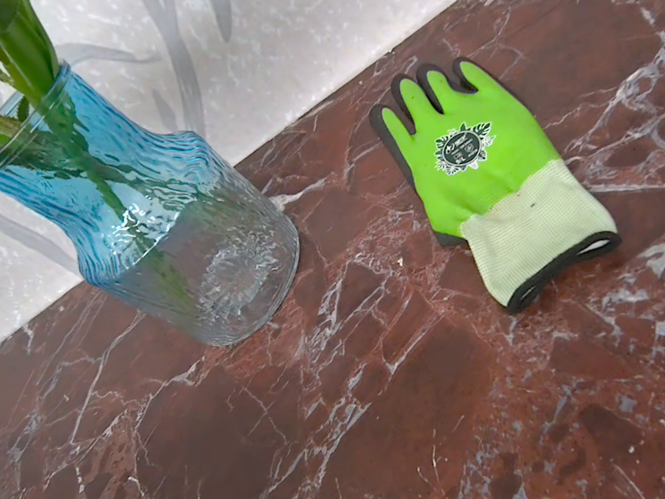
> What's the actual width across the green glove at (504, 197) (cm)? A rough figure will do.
About 9 cm, judging by the image.
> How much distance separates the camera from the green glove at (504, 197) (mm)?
Roughly 313 mm from the viewpoint.
